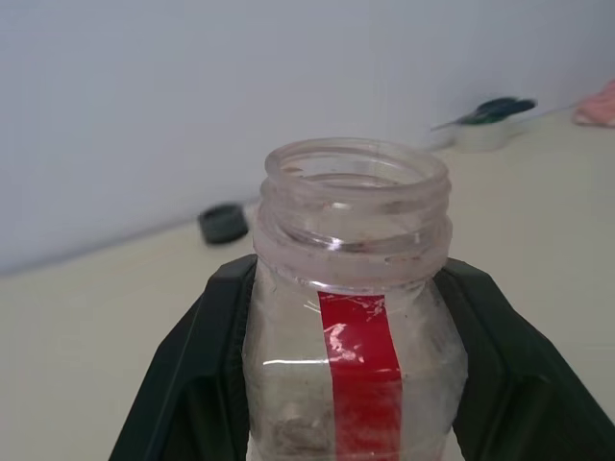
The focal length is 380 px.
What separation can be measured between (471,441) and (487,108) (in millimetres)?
658

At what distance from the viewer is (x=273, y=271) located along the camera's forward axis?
0.07 metres

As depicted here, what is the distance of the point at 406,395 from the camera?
0.06 m

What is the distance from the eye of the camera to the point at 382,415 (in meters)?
0.06

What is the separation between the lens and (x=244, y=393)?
2.64 inches

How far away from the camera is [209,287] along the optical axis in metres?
0.08

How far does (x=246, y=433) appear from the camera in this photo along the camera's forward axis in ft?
0.23

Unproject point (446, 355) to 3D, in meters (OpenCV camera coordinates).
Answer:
(0.024, 0.021, 0.065)

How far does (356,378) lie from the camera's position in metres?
0.06

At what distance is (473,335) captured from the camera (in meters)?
0.07

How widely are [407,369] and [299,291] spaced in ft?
0.08

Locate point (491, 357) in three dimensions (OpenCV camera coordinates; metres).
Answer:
(0.030, 0.020, 0.061)

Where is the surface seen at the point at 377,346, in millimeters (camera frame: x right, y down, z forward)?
(12, 19, 64)

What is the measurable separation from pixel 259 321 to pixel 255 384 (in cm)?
1.1

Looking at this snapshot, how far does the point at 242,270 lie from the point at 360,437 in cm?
3.9

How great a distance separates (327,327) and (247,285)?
2.0cm

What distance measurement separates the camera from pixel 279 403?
0.213ft
